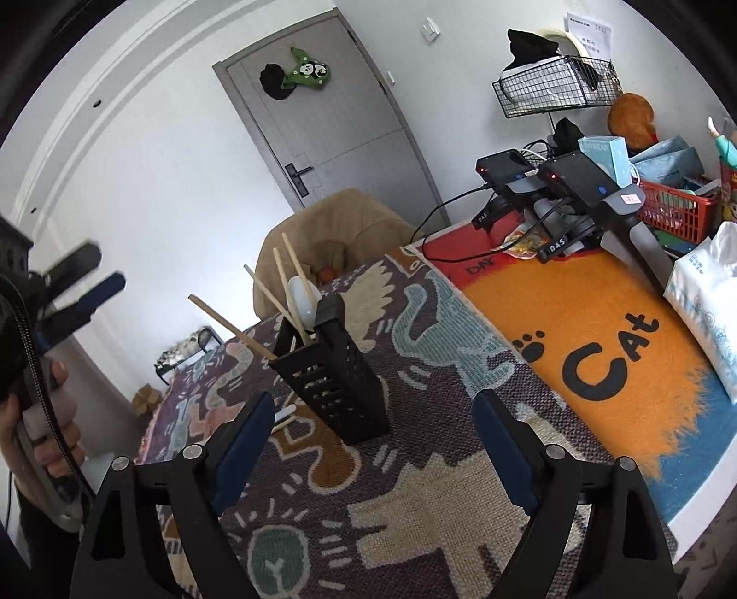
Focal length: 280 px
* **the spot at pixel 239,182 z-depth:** 4.8 ft.
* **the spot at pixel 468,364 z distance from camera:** 0.9 ft.
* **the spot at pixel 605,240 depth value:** 0.8 ft.
